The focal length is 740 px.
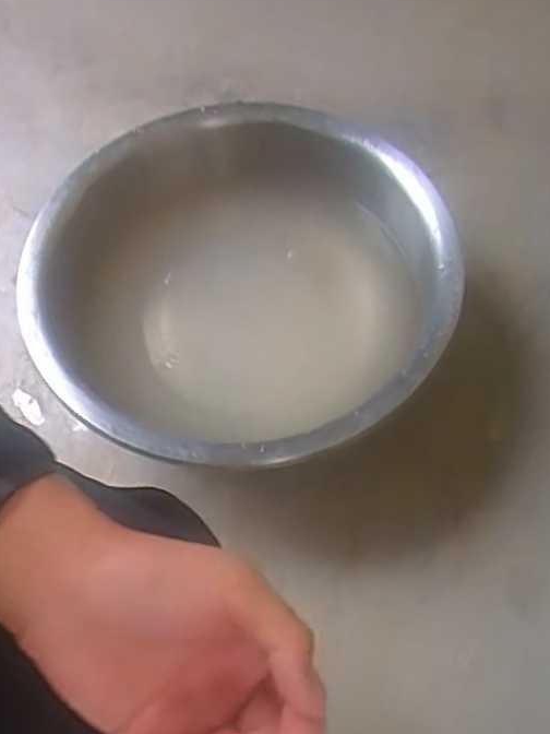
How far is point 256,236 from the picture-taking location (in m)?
0.68

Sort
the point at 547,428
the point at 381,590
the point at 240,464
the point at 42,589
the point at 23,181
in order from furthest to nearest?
1. the point at 23,181
2. the point at 547,428
3. the point at 381,590
4. the point at 240,464
5. the point at 42,589

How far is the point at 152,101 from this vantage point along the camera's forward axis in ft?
2.71

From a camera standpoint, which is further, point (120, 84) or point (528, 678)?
point (120, 84)

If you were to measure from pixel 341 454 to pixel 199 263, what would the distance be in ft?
0.77

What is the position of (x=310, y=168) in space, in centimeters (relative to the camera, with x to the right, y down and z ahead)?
(3.2, -17.8, 65.3)

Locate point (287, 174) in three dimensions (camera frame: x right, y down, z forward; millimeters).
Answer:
(11, -175, 660)

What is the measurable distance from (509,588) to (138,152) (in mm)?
486

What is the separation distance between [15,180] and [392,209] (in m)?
0.41

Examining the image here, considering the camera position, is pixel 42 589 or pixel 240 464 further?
pixel 240 464

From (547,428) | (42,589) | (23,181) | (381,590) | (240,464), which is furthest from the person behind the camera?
(23,181)

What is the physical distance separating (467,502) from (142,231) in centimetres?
37.6

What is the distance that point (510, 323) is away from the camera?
67.2 centimetres

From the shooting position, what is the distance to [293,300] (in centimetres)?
68.5

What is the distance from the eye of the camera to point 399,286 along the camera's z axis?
0.66 m

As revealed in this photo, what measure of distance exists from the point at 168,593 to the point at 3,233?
58.0 centimetres

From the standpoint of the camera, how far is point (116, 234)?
68.6 cm

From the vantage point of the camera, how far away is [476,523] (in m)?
0.61

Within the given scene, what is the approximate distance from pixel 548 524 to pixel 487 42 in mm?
671

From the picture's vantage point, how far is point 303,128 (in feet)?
2.14

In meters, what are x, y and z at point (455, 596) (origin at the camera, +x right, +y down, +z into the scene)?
(0.140, 0.178, 0.584)

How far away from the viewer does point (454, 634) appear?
1.881 feet
